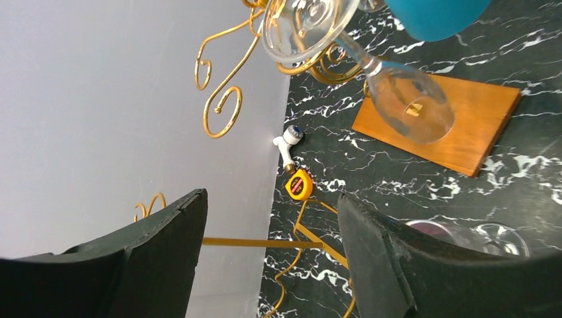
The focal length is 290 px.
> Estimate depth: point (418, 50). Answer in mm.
475 millimetres
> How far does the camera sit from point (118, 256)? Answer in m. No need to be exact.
0.07 metres
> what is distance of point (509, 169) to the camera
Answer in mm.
355 millimetres
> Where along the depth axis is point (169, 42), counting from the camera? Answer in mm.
548 millimetres
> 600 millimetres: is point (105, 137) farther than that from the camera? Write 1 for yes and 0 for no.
0
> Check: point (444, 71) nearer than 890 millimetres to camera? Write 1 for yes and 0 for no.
1
